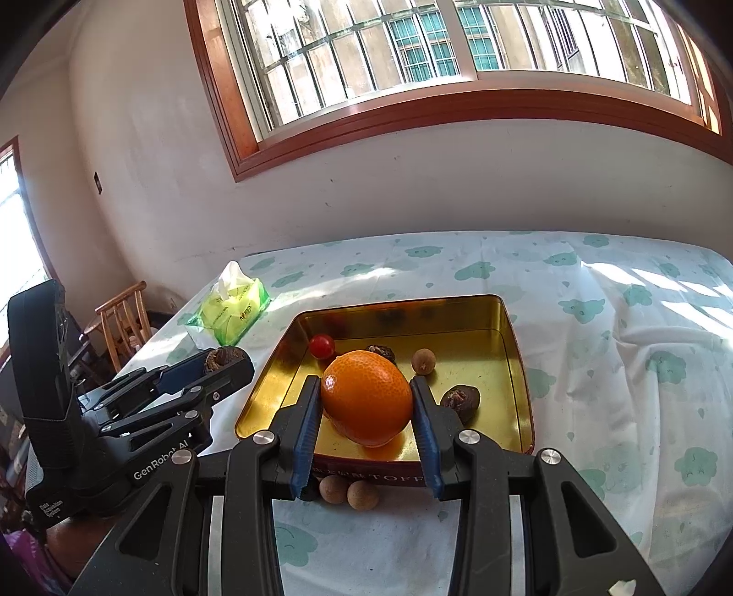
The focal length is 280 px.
the orange, width
Measure in centimeters. Answer in a sentence.
The physical width of the orange comes out to 3.5 centimetres.
Looking at this photo, what's the depth of the orange (centimeters)? Answer in a sentence.
In camera coordinates, the orange has a depth of 10.0 centimetres.
What's the straight distance from the orange at column 366, row 404 over to the wooden chair at column 123, row 321 (centimeters)? Answer in a sentence.
The orange and the wooden chair are 146.3 centimetres apart.
